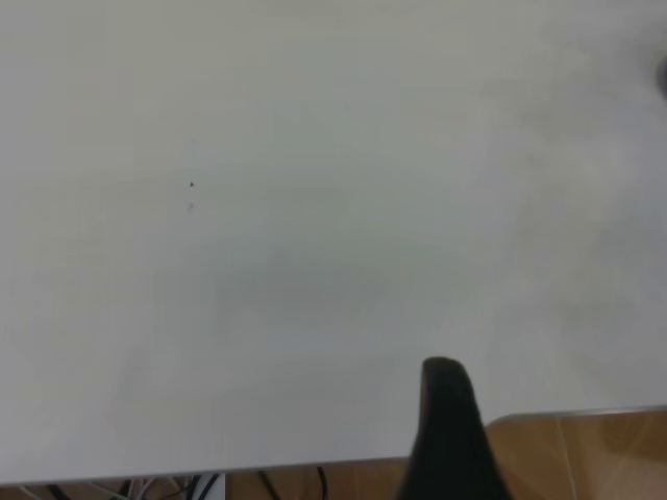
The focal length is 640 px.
Tell which is farther away: the surface at [204, 400] or the surface at [118, 188]. -> The surface at [118, 188].
How far from the surface at [93, 275] is the surface at [222, 408] (cm)? A rough figure will do. -> About 15 cm.
I want the one farther from the camera, the surface at [454, 179] or the surface at [222, 408]. -> The surface at [454, 179].
Estimate the camera's range to the surface at [348, 119]. In cm, please. A rough figure will do. -> About 58 cm.
Along the viewing direction, how far away is the surface at [93, 275] (cm)? A rough figure will do. -> About 51 cm.
What distance separates the surface at [254, 103] from the camera (cm)? A rough figure will do. -> About 58 cm.
Tell me the distance between the surface at [204, 400] and the surface at [454, 179]. In cm, please. A rough figure will do. -> About 28 cm.
